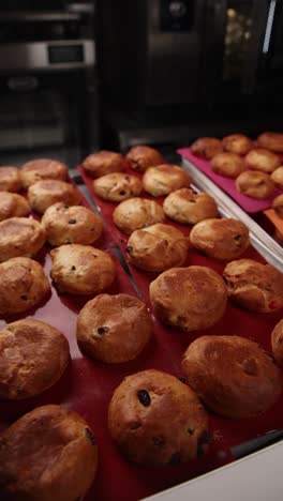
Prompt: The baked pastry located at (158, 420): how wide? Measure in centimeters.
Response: 9.5

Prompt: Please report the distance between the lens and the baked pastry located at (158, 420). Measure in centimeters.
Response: 55.0

